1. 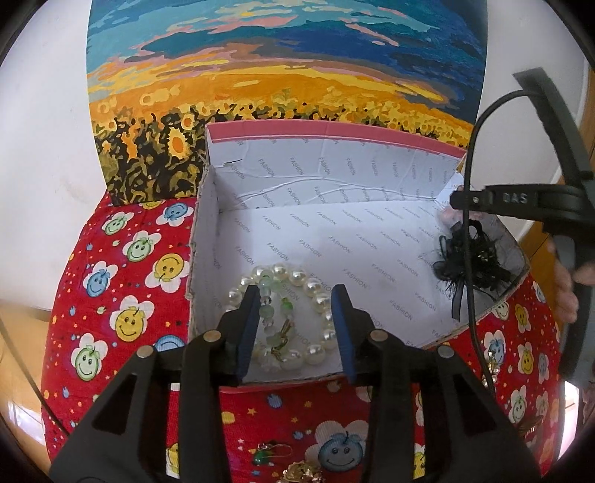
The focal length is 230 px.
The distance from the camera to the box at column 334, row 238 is 197 millimetres.
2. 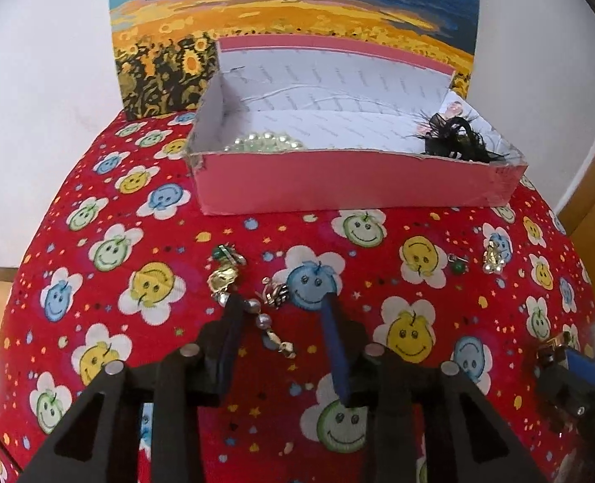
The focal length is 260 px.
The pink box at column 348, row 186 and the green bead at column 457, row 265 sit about 90 millimetres from each other.
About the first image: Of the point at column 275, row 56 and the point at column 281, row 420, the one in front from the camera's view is the point at column 281, row 420.
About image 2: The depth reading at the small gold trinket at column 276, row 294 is 128 millimetres.
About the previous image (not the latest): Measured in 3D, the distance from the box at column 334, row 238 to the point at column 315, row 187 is 55 millimetres.
